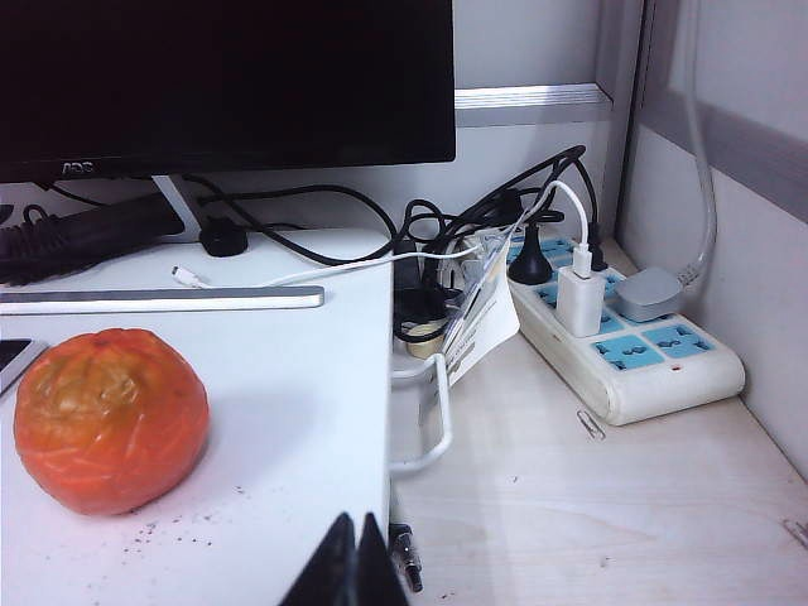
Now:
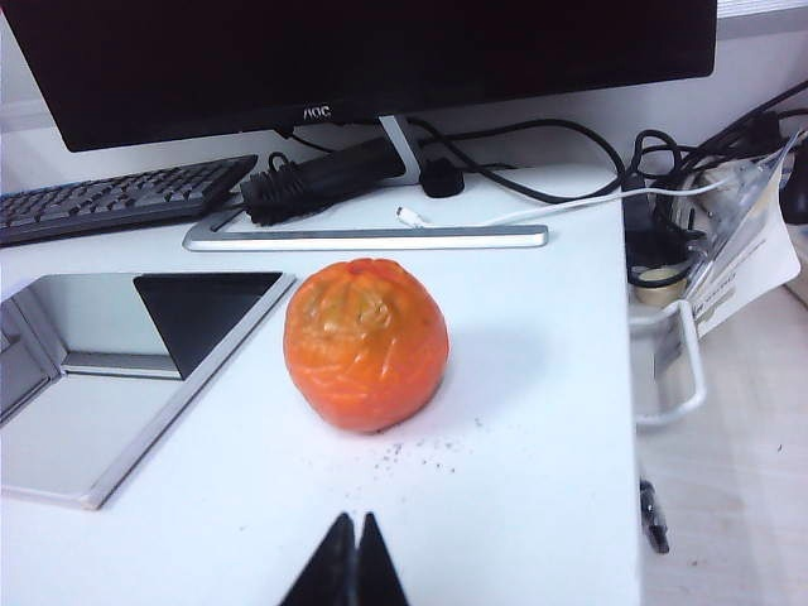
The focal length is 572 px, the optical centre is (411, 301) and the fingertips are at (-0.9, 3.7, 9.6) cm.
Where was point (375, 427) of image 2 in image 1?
[126, 507]
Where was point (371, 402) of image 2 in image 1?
[117, 482]
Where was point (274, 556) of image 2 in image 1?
out of view
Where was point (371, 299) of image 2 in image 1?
[116, 374]
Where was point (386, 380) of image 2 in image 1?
[133, 458]
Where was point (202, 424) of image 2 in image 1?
out of view
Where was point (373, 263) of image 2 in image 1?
[123, 333]
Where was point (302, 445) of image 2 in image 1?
[38, 536]
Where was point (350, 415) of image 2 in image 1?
[93, 499]
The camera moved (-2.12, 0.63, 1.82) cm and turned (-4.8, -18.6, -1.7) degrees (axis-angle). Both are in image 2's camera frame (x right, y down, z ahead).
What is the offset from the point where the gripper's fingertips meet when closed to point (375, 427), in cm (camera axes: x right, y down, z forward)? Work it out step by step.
Same point in image 1: (126, 507)
Lens distortion: small
Without the rotation = (126, 507) rotated by (4.8, 18.6, 1.7) degrees = (331, 432)
Parallax in x = 331 - 375 = -44 px
Pixels from centre = 331 - 411 = -80 px
Depth = (focal length · move right - pixels from centre · move ahead) / parallax = (572 · (-2.12) - (-80) · 1.82) / (-44) = (-1212.64 - (-145.6)) / (-44) = -1067.04 / (-44) = 24.3 cm
Right of the camera = (x - centre x) · depth / focal length = (375 - 411) · 24.3 / 572 = -1.5 cm
Down from the camera = (y - centre y) · depth / focal length = (427 - 301) · 24.3 / 572 = 5.4 cm
From the fingertips = (right, down, depth) - fingertips = (-1.5, 5.4, 24.3) - (-0.9, 3.7, 9.6) = (-0.6, 1.7, 14.7) cm
Between the fingers? no
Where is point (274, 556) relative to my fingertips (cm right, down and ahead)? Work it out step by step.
Same point in image 1: out of view, so can't triangulate
Depth ≈ 21.4 cm
Right of the camera = (x - centre x) · depth / focal length = (274 - 411) · 21.4 / 572 = -5.1 cm
Down from the camera = (y - centre y) · depth / focal length = (556 - 301) · 21.4 / 572 = 9.5 cm
From the fingertips = (right, down, depth) - fingertips = (-5.1, 9.5, 21.4) - (-0.9, 3.7, 9.6) = (-4.2, 5.8, 11.8) cm
Between the fingers? no
